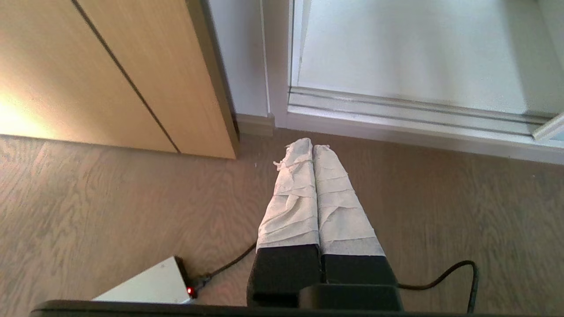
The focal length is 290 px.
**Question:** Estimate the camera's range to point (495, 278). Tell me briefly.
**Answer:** Its depth is about 0.674 metres.

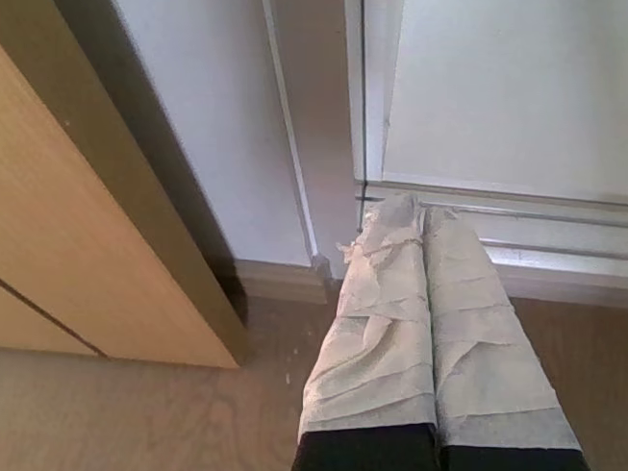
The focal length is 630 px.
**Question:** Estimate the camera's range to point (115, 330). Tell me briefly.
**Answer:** Its depth is about 0.621 metres.

